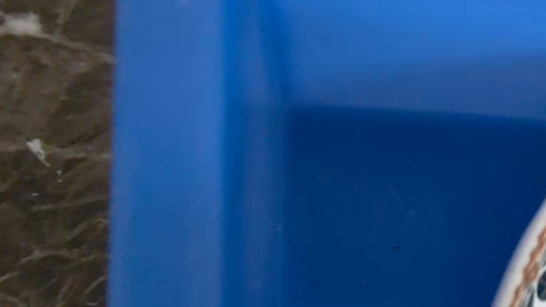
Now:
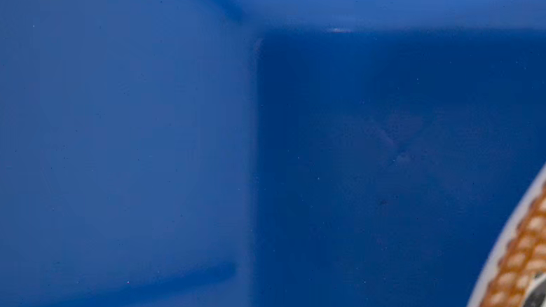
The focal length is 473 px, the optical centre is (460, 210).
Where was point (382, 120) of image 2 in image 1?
[391, 179]
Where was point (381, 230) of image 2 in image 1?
[392, 269]
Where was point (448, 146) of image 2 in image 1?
[443, 199]
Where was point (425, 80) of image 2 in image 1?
[424, 147]
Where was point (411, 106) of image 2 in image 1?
[414, 167]
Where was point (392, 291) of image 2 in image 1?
out of view
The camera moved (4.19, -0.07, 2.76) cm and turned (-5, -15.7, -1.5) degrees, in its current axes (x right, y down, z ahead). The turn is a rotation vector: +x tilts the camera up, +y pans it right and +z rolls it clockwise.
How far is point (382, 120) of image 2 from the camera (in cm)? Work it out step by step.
In image 1: (391, 179)
Lens distortion: small, but non-square pixels can throw off triangulation
Depth ≈ 12.9 cm
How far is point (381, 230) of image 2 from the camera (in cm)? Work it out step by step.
In image 1: (392, 269)
Lens distortion: small
Corrected for the turn = (392, 269) rotated by (5, 15.7, 1.5) degrees = (522, 227)
Disparity in x = 522 - 381 = 141 px
Pixels from centre = 522 - 460 = 62 px
Depth = (focal length · move right - pixels from centre · move ahead) / disparity = (473 · 4.19 - 62 · 2.76) / 141 = (1981.87 - 171.12) / 141 = 1810.75 / 141 = 12.8 cm
